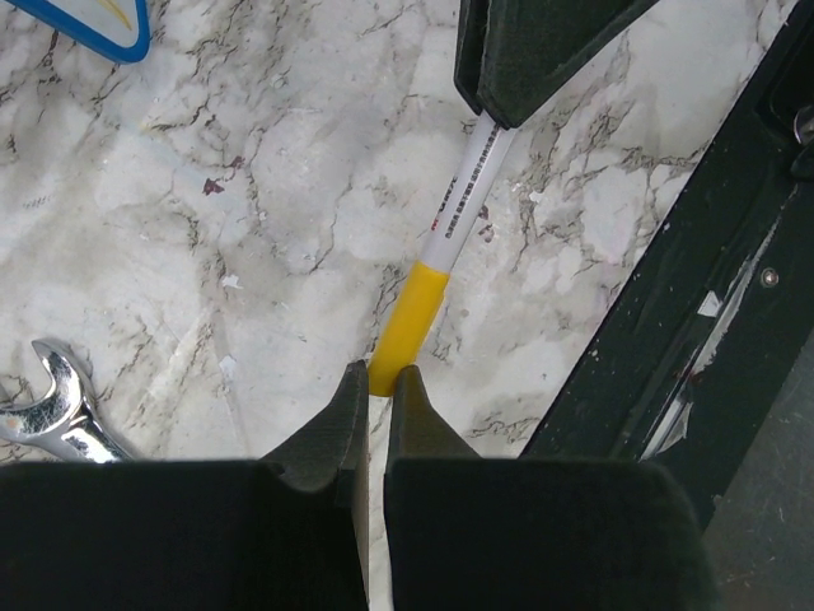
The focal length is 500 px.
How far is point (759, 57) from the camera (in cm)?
30.5
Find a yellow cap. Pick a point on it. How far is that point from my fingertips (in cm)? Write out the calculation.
Where the fingertips would meet: pixel (388, 375), depth ≈ 14.9 cm
Yellow cap: pixel (420, 302), depth ≈ 13.8 cm
Forward = object depth - fingertip depth = 13.8 - 14.9 = -1.1 cm
Right of the fingertips ≈ 0.9 cm
Down from the fingertips ≈ -2.1 cm
Straight-line distance = √(forward² + right² + down²) = √((-1.1)² + 0.9² + (-2.1)²) = 2.5 cm
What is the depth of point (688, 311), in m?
0.293
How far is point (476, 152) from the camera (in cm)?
12.3
